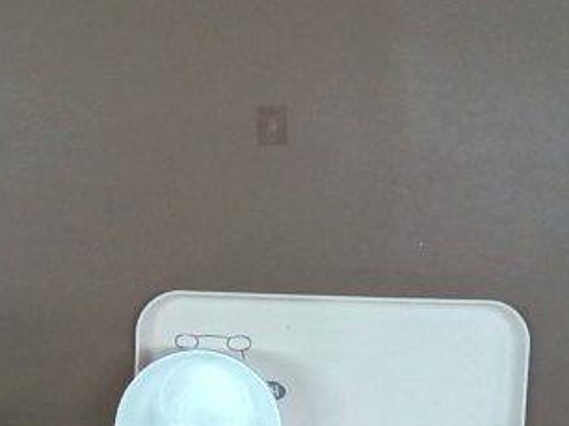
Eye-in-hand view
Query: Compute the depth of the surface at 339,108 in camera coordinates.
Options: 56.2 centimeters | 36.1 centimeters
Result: 56.2 centimeters
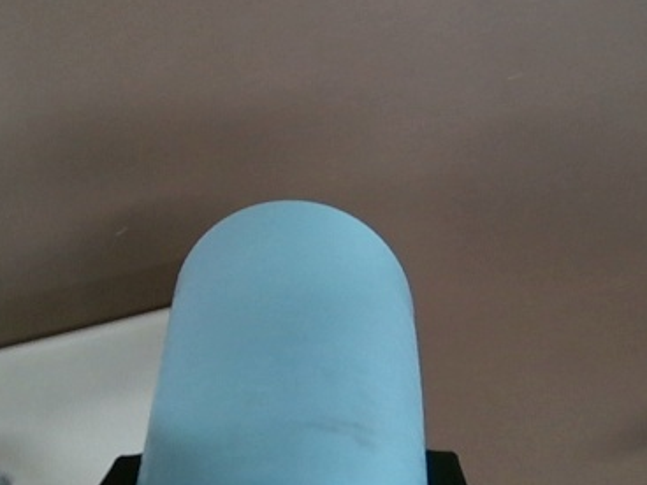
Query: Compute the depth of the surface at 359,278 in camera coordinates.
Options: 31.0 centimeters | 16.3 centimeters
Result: 16.3 centimeters
